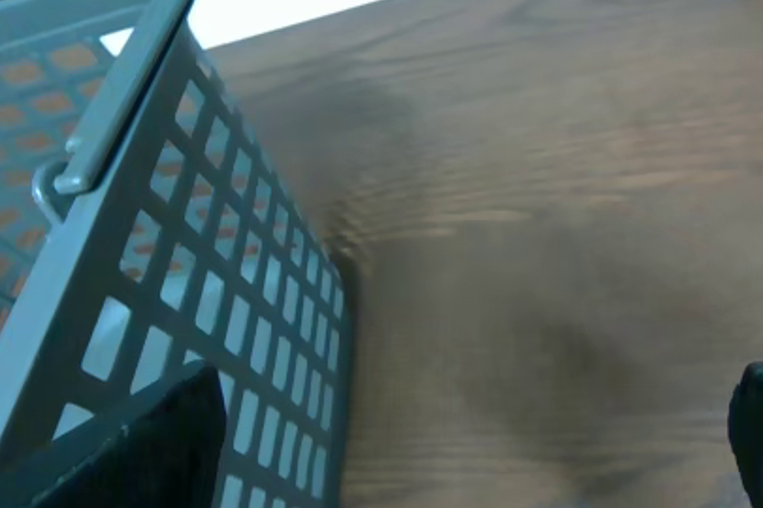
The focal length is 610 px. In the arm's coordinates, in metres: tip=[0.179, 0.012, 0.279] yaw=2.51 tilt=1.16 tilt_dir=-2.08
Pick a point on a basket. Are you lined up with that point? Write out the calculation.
Basket: pixel (93, 251)
Going straight down, the gripper lands: below the image
Offset right in the image ≈ -0.126 m
Offset up in the image ≈ 0.065 m
Image right, in the arm's axes = (cos(yaw), sin(yaw)) = (cos(2.51), sin(2.51)) = (-0.807, 0.590)
Image up, in the arm's axes = (-sin(yaw), cos(yaw)) = (-0.590, -0.807)
Move = offset right × image right + offset up × image up = -0.126 × (-0.807, 0.590) + 0.065 × (-0.590, -0.807) = (0.063, -0.127) m
Goal = tip + move = (0.179, 0.012) + (0.063, -0.127) = (0.242, -0.115) m
Distance to move = √(0.063² + (-0.127)²) = 0.142 m
Lined up (within 0.02 m)? 0.142 ≥ 0.02, so no
